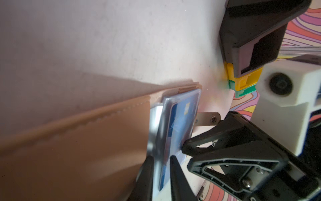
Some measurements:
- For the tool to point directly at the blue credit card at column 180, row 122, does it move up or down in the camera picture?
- Up.
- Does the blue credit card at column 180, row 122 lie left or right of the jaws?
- Right.
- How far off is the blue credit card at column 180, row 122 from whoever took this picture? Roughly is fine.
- 4 inches.
